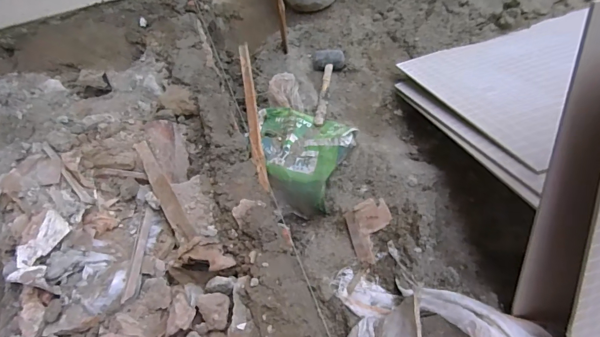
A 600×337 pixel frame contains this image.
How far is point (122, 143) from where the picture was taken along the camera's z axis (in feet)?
2.998

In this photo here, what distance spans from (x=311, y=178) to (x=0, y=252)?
2.239ft

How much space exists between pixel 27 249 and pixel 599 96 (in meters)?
0.982

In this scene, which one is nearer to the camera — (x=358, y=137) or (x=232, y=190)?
(x=232, y=190)

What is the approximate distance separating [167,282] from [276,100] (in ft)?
1.850

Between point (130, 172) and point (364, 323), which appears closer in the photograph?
point (364, 323)

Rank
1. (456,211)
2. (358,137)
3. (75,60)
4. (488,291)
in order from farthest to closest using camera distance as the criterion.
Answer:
1. (75,60)
2. (358,137)
3. (456,211)
4. (488,291)

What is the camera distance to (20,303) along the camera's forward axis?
2.395 ft

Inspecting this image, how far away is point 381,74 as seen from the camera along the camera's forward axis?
114.3 cm

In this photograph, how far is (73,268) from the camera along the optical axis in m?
0.754

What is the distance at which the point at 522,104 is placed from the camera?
0.751 m

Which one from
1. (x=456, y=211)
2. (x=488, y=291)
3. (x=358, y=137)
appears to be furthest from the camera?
(x=358, y=137)

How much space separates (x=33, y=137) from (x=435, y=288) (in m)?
0.982

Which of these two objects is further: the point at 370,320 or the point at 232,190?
the point at 232,190

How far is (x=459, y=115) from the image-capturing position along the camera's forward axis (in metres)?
0.799

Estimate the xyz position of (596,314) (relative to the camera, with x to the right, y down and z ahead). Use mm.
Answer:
(437, 217, 549)

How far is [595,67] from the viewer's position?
41.0 centimetres

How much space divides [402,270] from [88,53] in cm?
104.0

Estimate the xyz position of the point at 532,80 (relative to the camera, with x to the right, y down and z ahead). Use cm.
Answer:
(50.2, -19.0, 80.1)

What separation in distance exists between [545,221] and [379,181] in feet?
1.231

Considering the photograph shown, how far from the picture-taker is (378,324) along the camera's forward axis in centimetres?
73.6

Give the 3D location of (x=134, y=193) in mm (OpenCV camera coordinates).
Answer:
(-376, 57, 841)

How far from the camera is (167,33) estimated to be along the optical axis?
1.097 metres
